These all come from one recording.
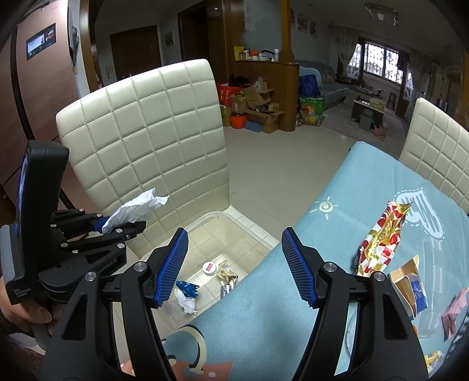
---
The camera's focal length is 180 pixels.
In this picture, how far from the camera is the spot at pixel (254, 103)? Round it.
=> 77 inches
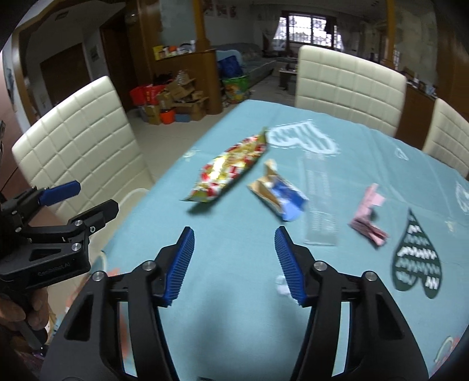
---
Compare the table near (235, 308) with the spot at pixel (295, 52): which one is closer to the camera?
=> the table near (235, 308)
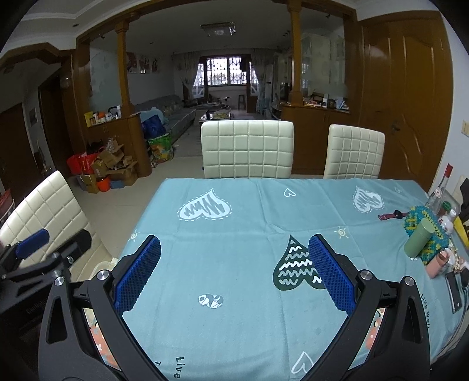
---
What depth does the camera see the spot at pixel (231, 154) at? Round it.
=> 30 inches
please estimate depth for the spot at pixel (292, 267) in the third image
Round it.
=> 15 inches
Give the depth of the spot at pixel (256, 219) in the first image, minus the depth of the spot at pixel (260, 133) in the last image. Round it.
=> 18 inches
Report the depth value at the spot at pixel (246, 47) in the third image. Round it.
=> 169 inches
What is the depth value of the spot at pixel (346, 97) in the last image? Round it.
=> 70 inches
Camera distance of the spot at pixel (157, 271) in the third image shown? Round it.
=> 14 inches
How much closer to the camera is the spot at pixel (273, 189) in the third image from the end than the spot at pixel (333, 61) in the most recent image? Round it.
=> 14 inches
